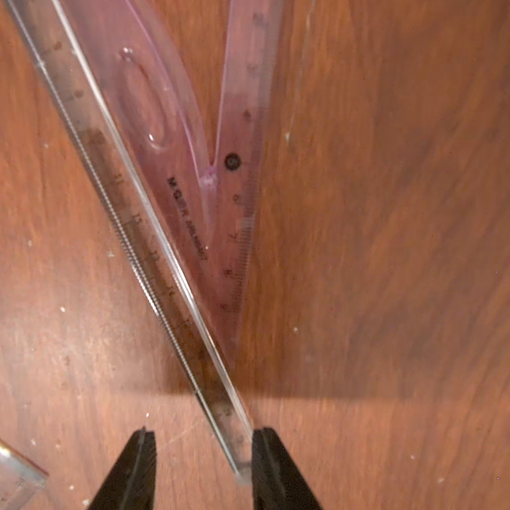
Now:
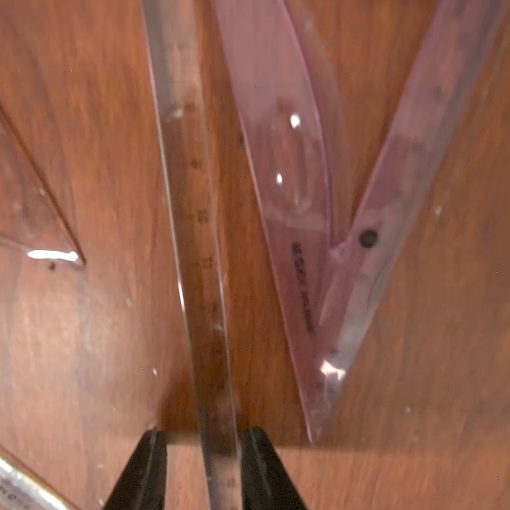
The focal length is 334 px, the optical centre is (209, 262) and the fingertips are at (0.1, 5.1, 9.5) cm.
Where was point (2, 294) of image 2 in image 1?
out of view
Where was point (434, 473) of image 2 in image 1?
[331, 391]
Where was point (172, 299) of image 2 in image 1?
[67, 238]
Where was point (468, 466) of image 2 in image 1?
[361, 381]
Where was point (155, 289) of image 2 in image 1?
[51, 229]
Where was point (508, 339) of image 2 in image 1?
[373, 253]
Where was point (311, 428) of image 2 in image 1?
[213, 354]
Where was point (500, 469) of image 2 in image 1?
[390, 382]
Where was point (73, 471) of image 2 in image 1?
[4, 413]
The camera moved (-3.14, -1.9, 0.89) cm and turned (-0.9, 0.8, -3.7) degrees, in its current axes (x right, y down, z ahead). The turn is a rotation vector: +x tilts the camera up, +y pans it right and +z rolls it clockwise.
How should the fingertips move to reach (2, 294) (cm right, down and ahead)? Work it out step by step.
Match in image 1: out of view, so can't triangulate
Estimated depth ≈ 8.6 cm
Right of the camera = (x - centre x) * depth / focal length = (2 - 209) * 8.6 / 334 = -5.3 cm
Down from the camera = (y - centre y) * depth / focal length = (294 - 262) * 8.6 / 334 = 0.8 cm
Offset = (right, down, depth) - fingertips = (-5.3, 0.8, 8.6) - (0.1, 5.1, 9.5) = (-5.4, -4.3, -0.9) cm
Would the fingertips close on that exact spot? no
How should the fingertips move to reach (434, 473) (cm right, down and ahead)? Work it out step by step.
Match in image 1: (331, 391)
Lens distortion: small
With the camera's turn undone = (331, 391) rotated by (0.9, -0.8, 3.7) degrees = (317, 392)
Parallax in x = 317 - 434 = -117 px
Pixels from centre = 317 - 209 = 108 px
Depth = (focal length * move right - pixels from centre * move ahead) / parallax = (334 * (-3.14) - 108 * 0.89) / (-117) = (-1048.76 - 96.12) / (-117) = -1144.88 / (-117) = 9.8 cm
Right of the camera ≈ 6.7 cm
Down from the camera ≈ 5.8 cm
Offset = (right, down, depth) - fingertips = (6.7, 5.8, 9.8) - (0.1, 5.1, 9.5) = (6.6, 0.7, 0.3) cm
Would the fingertips close on that exact spot? no
